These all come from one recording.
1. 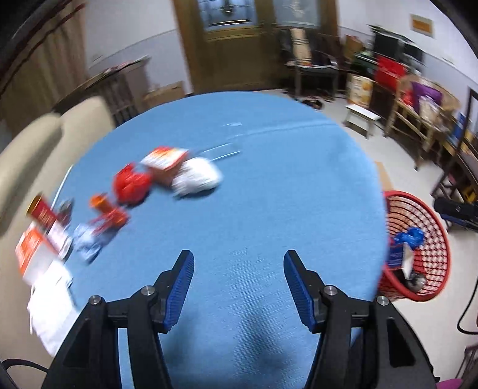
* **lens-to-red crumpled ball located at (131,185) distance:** 27.5 centimeters.
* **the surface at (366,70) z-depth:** 178.1 centimeters.
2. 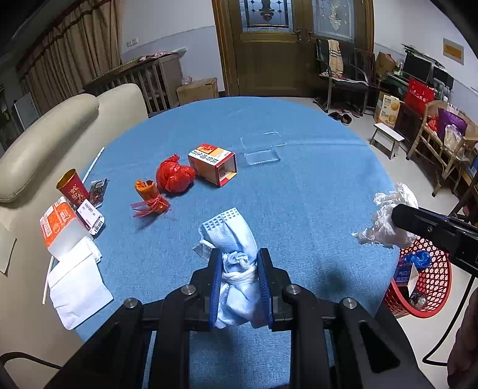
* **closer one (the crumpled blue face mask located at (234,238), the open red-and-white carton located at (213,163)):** The crumpled blue face mask.
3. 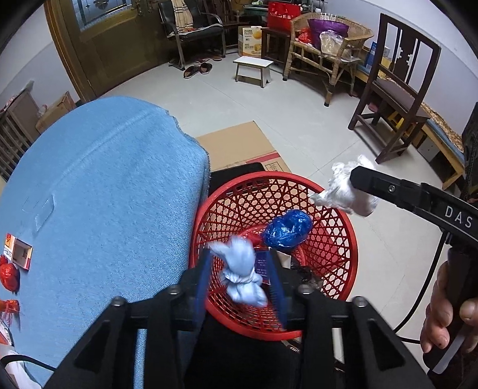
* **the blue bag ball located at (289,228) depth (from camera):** 29.5 centimeters.
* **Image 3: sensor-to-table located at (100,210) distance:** 21.0 centimeters.
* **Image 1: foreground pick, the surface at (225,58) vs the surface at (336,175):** The surface at (336,175).
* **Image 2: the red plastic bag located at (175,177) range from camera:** 31.4 centimeters.
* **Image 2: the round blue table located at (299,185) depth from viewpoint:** 32.6 centimeters.
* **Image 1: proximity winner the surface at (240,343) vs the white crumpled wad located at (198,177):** The surface at (240,343).
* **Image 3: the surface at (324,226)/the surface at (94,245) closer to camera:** The surface at (94,245).
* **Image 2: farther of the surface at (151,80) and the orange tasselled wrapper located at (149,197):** The surface at (151,80).
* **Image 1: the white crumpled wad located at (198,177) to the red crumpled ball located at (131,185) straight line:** 11.6 centimeters.
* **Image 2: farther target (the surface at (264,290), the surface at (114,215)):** The surface at (114,215).
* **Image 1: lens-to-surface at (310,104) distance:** 188.3 centimeters.
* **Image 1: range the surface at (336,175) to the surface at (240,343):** 28.2 centimeters.
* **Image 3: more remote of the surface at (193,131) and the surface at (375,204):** The surface at (193,131).
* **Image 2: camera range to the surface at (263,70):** 220.3 centimeters.
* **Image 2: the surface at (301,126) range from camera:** 48.5 centimeters.
